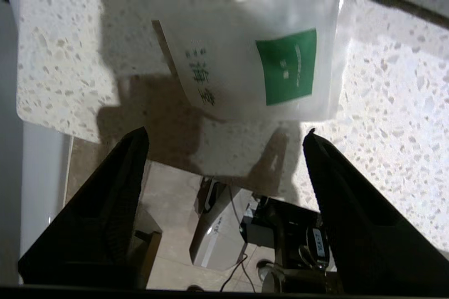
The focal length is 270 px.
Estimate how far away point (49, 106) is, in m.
0.157
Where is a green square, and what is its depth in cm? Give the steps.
Pixel: (286, 52)
Edges: (285, 36), (296, 98)
Span in pixels = √((296 − 285)² + (98 − 36)²) = 63 px
Actual span ≈ 2.7 cm
Distance = focal length × actual span / span in pixels = 270 × 2.7 / 63 = 11.6 cm
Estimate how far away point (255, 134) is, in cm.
15.6
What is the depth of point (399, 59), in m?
0.136
